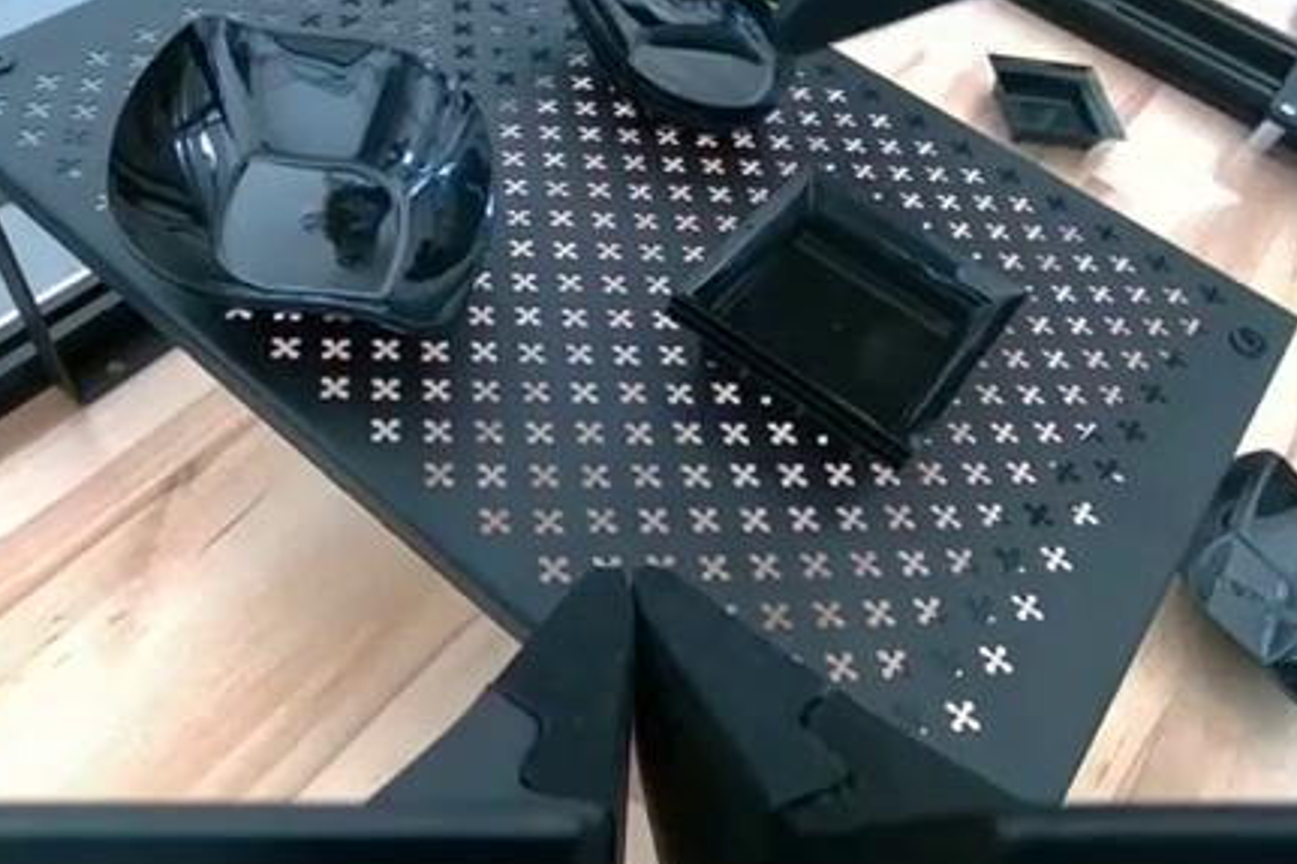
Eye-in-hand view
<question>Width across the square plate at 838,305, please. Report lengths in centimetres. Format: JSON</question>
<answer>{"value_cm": 6.2}</answer>
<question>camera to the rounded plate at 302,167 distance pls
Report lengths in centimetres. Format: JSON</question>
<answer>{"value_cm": 24.4}</answer>
